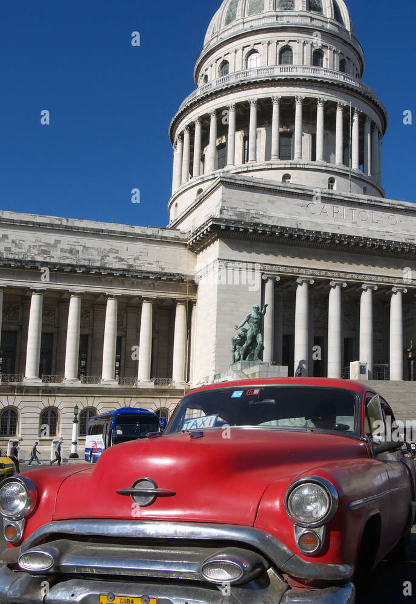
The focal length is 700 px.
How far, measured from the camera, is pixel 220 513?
4.43 metres

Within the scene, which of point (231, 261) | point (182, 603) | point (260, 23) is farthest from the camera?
point (260, 23)

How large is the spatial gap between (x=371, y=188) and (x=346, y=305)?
1702 centimetres

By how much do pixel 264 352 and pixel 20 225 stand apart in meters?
17.2

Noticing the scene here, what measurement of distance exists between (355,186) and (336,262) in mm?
17385

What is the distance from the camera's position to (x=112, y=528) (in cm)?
452

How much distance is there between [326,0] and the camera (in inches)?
2565

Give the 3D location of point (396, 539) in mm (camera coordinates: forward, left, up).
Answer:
(6904, -1887, -2367)

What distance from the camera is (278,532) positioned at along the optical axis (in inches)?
169

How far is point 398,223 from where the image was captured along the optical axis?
46.3 m

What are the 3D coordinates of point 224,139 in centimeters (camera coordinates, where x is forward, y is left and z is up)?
(6220, -146, 1447)

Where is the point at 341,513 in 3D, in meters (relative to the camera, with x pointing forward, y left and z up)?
(4.39, -0.85, -1.34)

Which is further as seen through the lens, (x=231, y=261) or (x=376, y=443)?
(x=231, y=261)

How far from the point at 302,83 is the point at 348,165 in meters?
7.97

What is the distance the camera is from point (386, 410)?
7.49 m

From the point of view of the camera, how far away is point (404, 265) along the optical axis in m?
45.6

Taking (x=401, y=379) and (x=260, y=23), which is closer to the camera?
(x=401, y=379)

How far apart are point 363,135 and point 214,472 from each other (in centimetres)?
6165

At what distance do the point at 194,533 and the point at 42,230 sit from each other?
4200 cm

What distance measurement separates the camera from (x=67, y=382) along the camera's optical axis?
42.6 m

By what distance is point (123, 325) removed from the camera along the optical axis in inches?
1867

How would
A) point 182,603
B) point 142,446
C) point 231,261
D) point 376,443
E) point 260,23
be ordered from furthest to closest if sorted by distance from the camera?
point 260,23 → point 231,261 → point 376,443 → point 142,446 → point 182,603

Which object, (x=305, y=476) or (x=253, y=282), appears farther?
(x=253, y=282)
